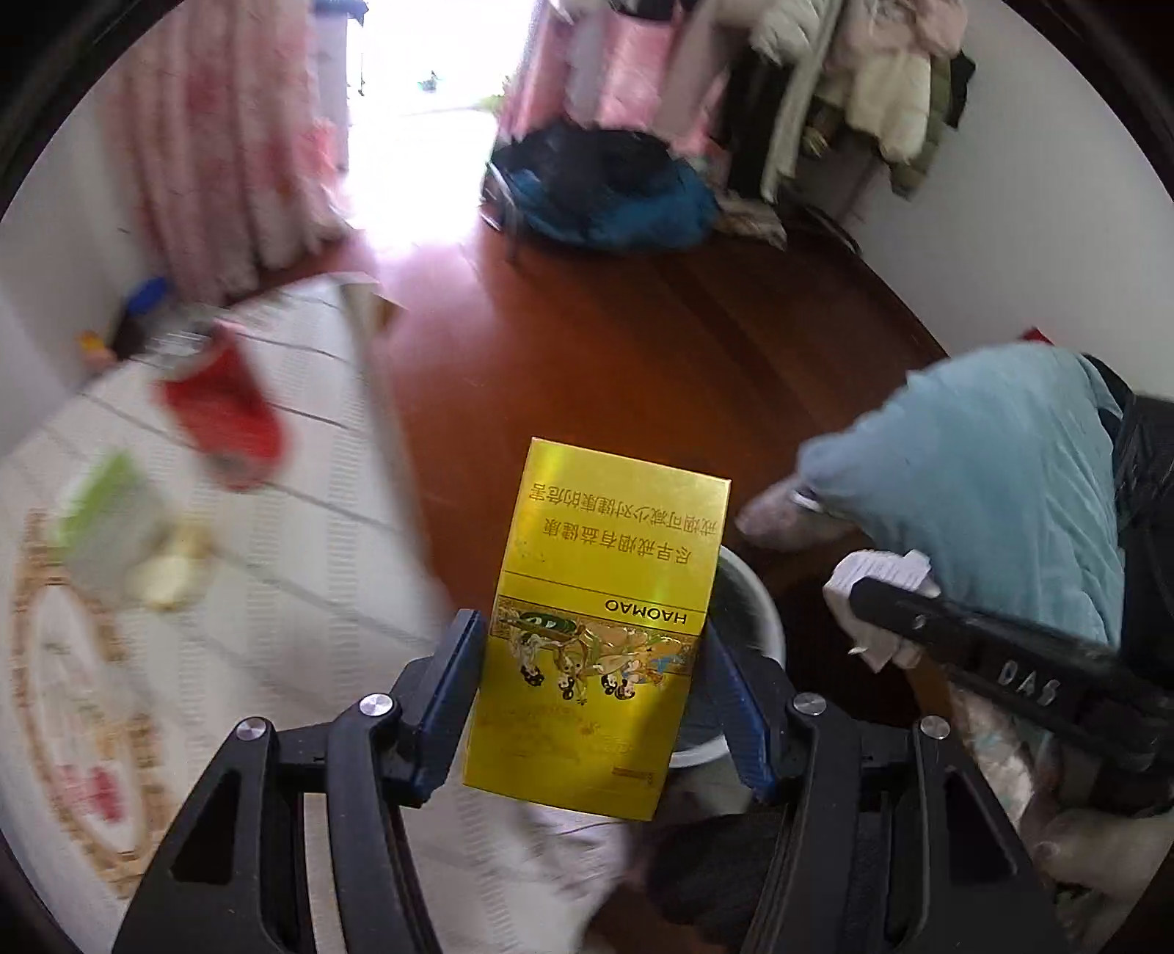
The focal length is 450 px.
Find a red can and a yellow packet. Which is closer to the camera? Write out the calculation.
Red can: pixel (210, 389), depth: about 16.4 cm
Yellow packet: pixel (609, 564), depth: about 11.5 cm
Depths: 11.5 < 16.4
Closer to the camera: yellow packet
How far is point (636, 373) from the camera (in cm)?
95.3
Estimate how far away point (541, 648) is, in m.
0.111
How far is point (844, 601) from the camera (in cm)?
17.6
